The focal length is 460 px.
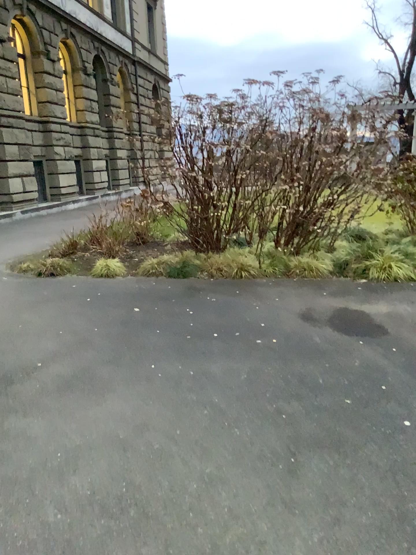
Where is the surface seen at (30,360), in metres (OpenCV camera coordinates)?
(-1.44, 0.72, 3.73)

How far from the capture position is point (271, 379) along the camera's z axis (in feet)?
11.0

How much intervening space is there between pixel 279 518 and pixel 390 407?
1296 millimetres

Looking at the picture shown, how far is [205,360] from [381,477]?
167 cm

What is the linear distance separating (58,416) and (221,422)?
1.03 metres

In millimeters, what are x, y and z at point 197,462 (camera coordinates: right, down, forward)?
(-53, 1013, 2443)

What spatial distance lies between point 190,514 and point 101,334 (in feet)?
7.90

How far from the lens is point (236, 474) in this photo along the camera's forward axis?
2340 millimetres

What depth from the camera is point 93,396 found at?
3127mm

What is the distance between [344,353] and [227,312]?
140 cm

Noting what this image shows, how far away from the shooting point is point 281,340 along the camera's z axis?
4.08 m

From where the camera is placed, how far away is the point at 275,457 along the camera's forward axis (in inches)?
97.5

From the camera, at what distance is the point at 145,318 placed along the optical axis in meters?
4.65

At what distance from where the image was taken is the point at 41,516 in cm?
208

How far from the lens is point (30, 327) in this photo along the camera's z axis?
443 cm

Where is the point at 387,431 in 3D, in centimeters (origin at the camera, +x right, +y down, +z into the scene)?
(107, 95, 273)

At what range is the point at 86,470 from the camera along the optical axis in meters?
2.38

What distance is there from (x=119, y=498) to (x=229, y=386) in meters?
1.26
